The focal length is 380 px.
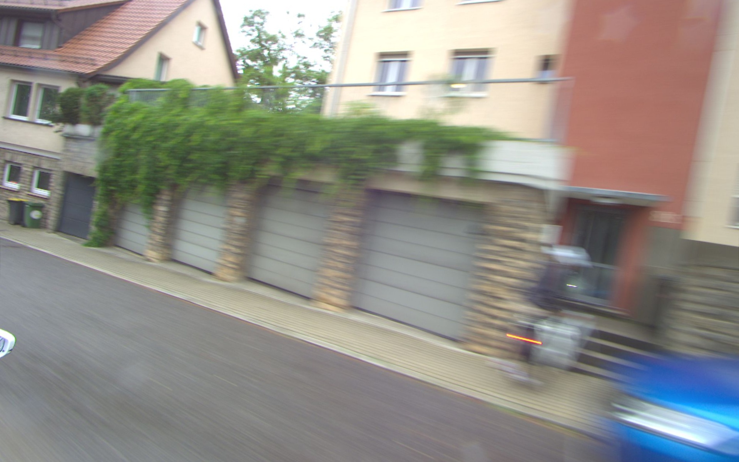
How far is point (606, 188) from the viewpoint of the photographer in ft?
27.5

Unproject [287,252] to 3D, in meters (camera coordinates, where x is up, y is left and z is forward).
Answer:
(-0.23, 1.77, 8.05)

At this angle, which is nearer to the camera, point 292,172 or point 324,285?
point 324,285

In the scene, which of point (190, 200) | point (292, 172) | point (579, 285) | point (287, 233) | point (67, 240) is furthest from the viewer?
point (67, 240)

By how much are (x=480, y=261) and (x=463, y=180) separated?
1.28 meters

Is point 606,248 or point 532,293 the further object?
point 606,248

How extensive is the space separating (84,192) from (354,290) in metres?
11.2

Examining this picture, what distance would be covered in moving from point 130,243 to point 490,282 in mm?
10454

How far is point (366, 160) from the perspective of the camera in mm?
6485

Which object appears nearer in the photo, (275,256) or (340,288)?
(340,288)

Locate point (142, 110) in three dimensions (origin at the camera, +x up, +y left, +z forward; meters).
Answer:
(3.38, 6.14, 10.22)

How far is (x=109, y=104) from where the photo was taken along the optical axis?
11933 millimetres

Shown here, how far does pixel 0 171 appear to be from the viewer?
1492cm

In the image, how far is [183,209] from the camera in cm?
1000

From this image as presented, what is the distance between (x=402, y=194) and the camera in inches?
266

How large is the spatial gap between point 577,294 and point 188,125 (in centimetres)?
981

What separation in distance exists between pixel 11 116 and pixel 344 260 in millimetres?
16468

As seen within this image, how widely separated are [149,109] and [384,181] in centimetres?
746

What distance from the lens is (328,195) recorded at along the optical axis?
7564 mm

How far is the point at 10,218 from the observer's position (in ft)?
45.5

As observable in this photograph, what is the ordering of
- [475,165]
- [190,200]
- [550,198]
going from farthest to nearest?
[190,200], [550,198], [475,165]

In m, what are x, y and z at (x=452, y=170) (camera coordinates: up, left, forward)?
(1.05, -1.26, 5.89)

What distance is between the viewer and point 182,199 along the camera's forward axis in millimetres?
10001
